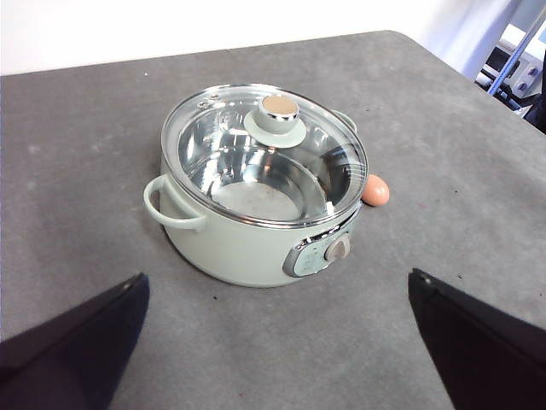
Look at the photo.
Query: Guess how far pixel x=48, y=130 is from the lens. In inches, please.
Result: I'd estimate 23.1 inches.
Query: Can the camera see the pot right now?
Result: Yes
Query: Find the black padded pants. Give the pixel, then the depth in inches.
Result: This photo doesn't show any black padded pants.
